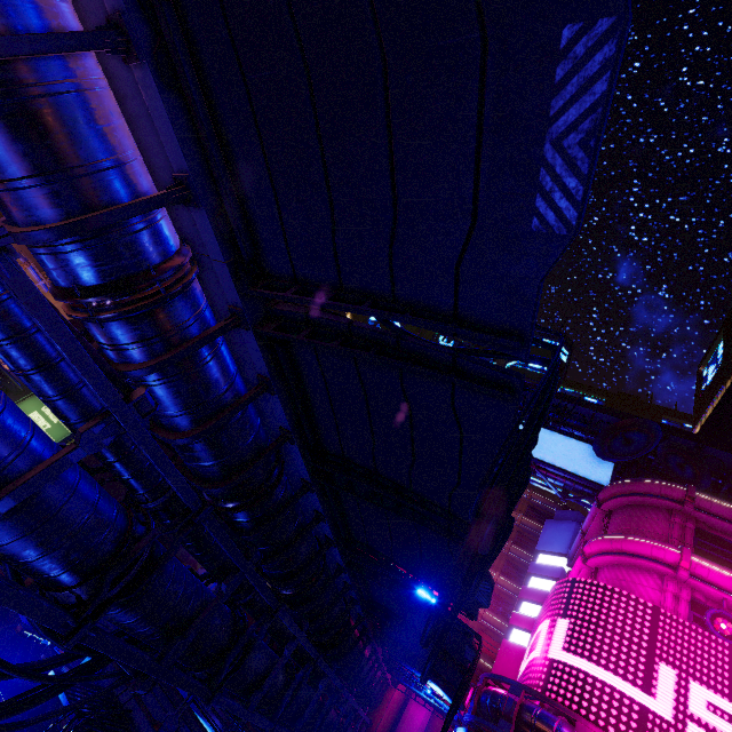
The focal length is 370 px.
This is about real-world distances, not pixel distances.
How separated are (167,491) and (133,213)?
16.5 feet

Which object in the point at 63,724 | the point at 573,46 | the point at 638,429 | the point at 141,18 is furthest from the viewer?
the point at 638,429

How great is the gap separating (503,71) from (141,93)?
4.26m

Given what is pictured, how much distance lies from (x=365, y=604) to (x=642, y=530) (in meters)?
19.9

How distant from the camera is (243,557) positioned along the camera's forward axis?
26.0 ft

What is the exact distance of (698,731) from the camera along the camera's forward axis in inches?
594

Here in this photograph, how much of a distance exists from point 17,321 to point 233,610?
8.55 m

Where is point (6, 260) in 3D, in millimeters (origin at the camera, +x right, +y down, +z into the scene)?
(-3551, -1044, 3613)

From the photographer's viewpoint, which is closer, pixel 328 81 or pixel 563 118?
pixel 563 118

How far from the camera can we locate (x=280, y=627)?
1216cm

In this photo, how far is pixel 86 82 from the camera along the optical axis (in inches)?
154

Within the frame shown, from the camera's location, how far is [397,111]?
3.30m

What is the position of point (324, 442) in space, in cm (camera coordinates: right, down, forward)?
(-94, 171, 825)

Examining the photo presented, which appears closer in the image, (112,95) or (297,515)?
(112,95)

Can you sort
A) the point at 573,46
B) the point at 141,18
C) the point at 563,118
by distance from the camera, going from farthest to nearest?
the point at 141,18 > the point at 563,118 > the point at 573,46

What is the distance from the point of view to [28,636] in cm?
809

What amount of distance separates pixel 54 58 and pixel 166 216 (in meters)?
1.81

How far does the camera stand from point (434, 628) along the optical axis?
109 inches

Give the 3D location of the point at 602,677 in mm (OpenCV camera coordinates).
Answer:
(10880, 14357, 16859)

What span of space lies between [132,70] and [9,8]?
1.11 m

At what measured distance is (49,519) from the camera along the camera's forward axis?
16.0ft

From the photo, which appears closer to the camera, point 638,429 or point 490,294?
point 490,294

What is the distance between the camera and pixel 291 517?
9.35 m
